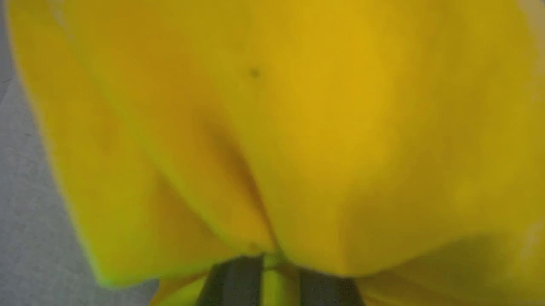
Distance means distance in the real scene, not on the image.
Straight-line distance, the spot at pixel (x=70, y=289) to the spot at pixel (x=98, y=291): 15 mm.
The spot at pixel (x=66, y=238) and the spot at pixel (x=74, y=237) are 5 mm apart.
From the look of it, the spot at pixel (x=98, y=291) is 94 mm from the camera.
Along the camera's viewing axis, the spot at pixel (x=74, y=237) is 95 mm out.
